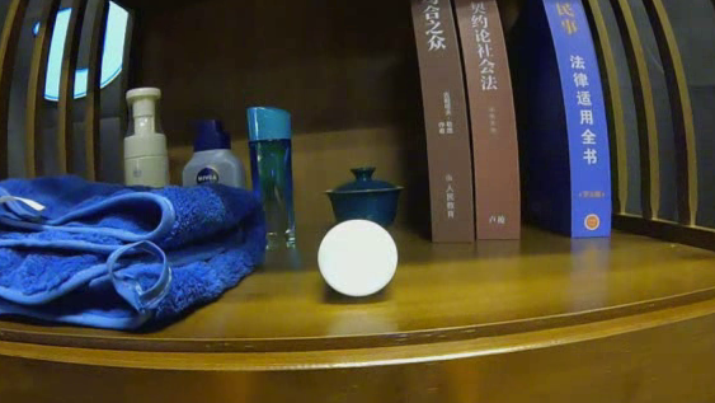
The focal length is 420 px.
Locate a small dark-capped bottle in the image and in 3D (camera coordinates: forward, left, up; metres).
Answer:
[213, 158], at (0.374, 0.134, 0.049)

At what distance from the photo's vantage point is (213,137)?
1.240 ft

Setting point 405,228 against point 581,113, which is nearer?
point 581,113

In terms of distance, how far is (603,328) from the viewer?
12.7 cm

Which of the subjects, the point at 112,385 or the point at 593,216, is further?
the point at 593,216

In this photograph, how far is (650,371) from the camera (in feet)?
0.394

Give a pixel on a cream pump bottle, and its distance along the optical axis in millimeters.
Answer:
[146,137], 352 millimeters

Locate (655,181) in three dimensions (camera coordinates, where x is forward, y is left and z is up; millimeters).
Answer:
(284, -249, 30)

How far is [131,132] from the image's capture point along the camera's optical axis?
35.3cm

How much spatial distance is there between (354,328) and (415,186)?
1.162 feet

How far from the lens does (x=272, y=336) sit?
0.138 metres

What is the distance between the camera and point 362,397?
0.119 m

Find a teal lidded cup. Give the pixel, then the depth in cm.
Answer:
(365, 197), 36.5 cm

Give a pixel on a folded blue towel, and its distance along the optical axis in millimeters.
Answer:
[99,249], 155 millimeters

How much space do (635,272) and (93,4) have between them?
0.576m

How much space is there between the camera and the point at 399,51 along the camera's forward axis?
47.8 centimetres

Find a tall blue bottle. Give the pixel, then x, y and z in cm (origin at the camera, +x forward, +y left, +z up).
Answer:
[273,174], at (36.2, 7.4, 2.8)

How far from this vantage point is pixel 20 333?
131mm

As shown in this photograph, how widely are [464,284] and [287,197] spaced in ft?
0.713

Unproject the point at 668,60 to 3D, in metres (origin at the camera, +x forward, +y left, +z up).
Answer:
(0.240, -0.240, 0.140)

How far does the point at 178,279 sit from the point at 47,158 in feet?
0.850

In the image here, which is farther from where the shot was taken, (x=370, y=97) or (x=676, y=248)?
(x=370, y=97)
